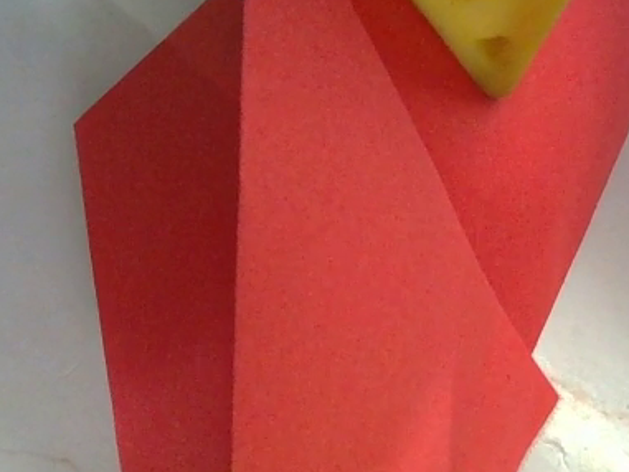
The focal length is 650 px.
- the surface at column 162, row 146 camera distance: 13.0 cm
- closer to viewer the surface at column 106, row 233 vs the surface at column 433, row 119: the surface at column 433, row 119
- the surface at column 65, row 220 depth value: 12.1 cm
